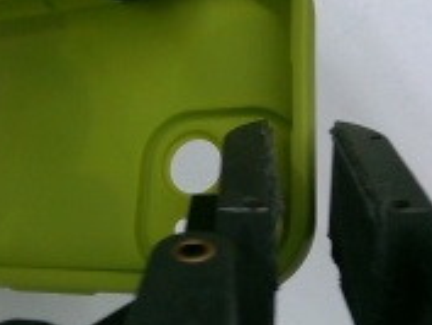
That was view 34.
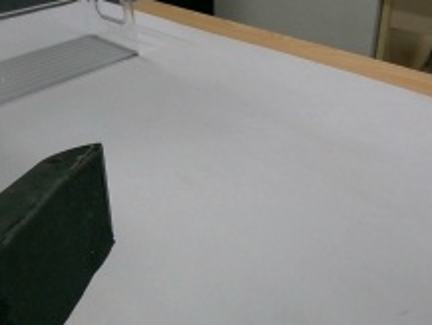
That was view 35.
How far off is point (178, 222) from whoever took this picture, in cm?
25.2cm.
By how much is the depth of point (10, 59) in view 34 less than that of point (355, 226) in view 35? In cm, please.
11.1cm.
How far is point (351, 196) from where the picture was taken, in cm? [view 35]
26.0cm.
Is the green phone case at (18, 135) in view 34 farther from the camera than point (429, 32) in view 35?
No.
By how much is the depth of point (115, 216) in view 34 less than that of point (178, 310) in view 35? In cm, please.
9.9cm.
